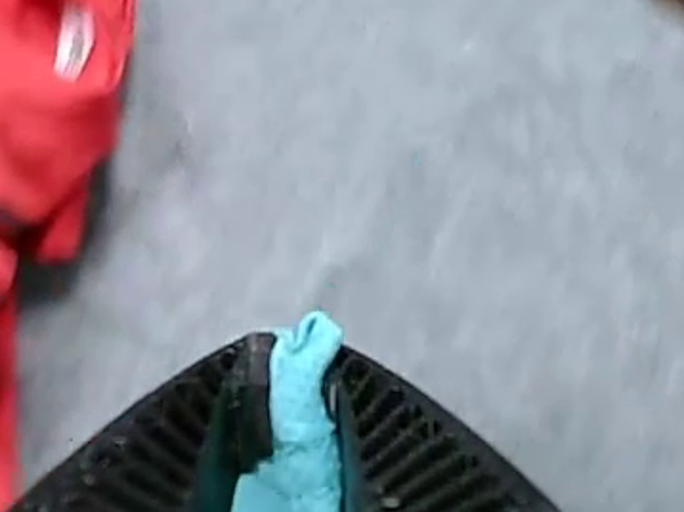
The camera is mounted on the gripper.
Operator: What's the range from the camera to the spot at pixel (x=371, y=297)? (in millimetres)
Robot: 283
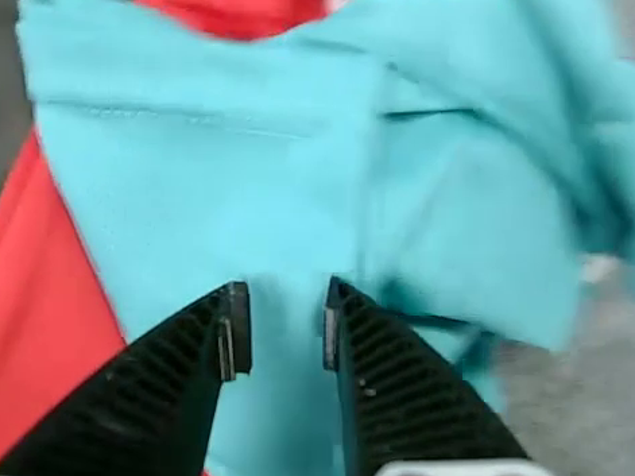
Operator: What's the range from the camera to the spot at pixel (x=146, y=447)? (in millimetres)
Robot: 86
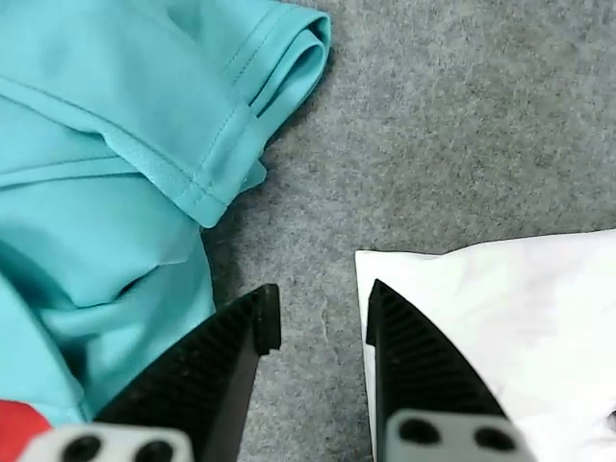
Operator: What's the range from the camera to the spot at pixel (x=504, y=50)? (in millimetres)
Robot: 209
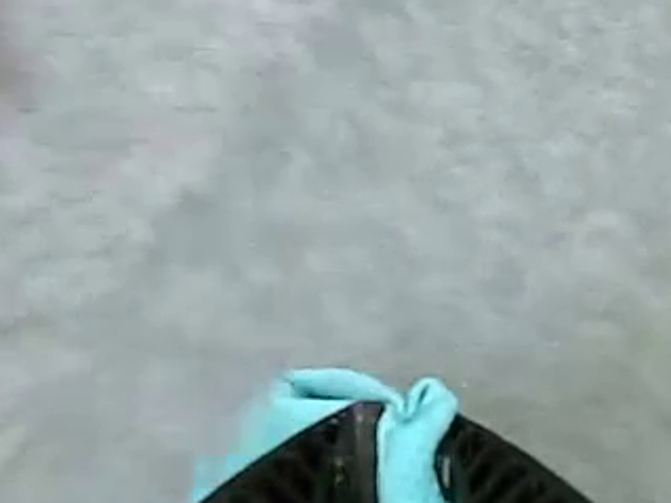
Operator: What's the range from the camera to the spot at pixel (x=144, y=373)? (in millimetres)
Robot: 321
